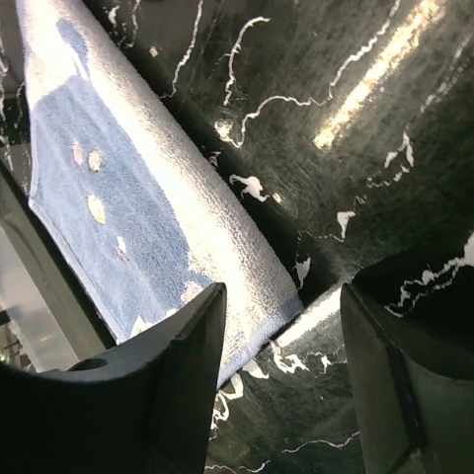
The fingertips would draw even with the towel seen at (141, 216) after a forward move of 8 cm.
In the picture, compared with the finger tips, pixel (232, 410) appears lower.
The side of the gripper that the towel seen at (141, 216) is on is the left.
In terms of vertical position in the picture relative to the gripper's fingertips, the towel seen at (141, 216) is further up.
